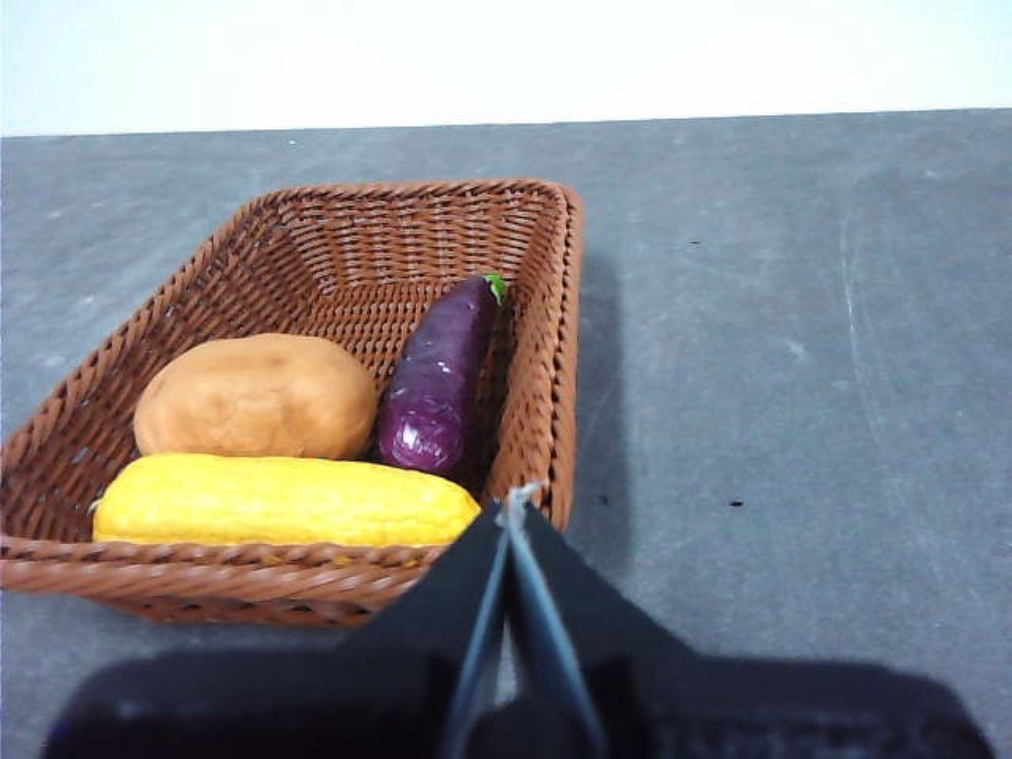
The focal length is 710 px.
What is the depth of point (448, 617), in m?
0.085
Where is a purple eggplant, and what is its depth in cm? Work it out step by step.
Location: (427, 410)
Edge pixels: (401, 358), (477, 378)
Span in pixels = √((477 − 401)² + (378 − 358)²) = 79 px
Real span ≈ 3.2 cm
Distance = focal length × real span ÷ span in pixels = 710 × 3.2 ÷ 79 = 28.8 cm
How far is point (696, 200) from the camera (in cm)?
52.9
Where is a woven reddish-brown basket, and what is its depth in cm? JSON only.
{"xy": [345, 264], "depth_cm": 42.6}
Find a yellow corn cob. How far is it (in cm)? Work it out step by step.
Location: (209, 498)
Edge pixels: (102, 498), (473, 501)
Span in pixels = √((473 − 102)² + (501 − 498)²) = 371 px
Real span ≈ 12.1 cm
Distance = focal length × real span ÷ span in pixels = 710 × 12.1 ÷ 371 = 23.2 cm
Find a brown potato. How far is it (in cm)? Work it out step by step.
Location: (261, 394)
Edge pixels: (143, 393), (377, 397)
Span in pixels = √((377 − 143)² + (397 − 393)²) = 234 px
Real span ≈ 8.5 cm
Distance = focal length × real span ÷ span in pixels = 710 × 8.5 ÷ 234 = 25.8 cm
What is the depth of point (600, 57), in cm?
66.8
